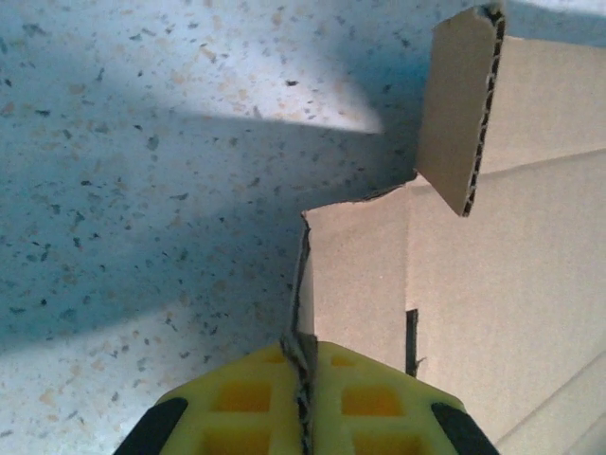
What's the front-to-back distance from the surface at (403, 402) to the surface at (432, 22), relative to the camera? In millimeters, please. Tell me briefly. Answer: by 93mm
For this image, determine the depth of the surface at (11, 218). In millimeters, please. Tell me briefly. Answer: Approximately 87mm.
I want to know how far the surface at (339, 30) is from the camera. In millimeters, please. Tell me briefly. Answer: Close to 132mm.
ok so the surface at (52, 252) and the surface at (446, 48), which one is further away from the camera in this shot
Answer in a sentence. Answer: The surface at (446, 48), it's more distant.
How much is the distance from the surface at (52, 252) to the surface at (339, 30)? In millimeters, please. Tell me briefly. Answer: About 115mm, straight-line.
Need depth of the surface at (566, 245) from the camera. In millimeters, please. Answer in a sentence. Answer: That's 225mm.
